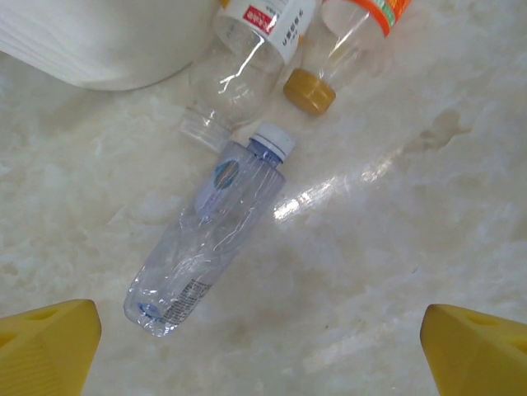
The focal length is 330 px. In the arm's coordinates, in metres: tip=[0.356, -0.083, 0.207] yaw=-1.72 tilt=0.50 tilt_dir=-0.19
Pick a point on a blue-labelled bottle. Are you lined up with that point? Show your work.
Blue-labelled bottle: pixel (200, 243)
Going straight down, the gripper lands at: (255, 250)
Error right in the image ~ -0.043 m
Error up in the image ~ 0.009 m
Image right, in the arm's axes = (cos(yaw), sin(yaw)) = (cos(-1.72), sin(-1.72)) = (-0.149, -0.989)
Image up, in the arm's axes = (-sin(yaw), cos(yaw)) = (0.989, -0.149)
Move = error right * image right + error up * image up = -0.043 * (-0.149, -0.989) + 0.009 * (0.989, -0.149) = (0.015, 0.041) m
Goal = tip + move = (0.356, -0.083) + (0.015, 0.041) = (0.371, -0.042) m
Distance to move = sqrt(0.015**2 + 0.041**2) = 0.044 m
Lined up (within 0.02 m)? 0.044 >= 0.02, so no
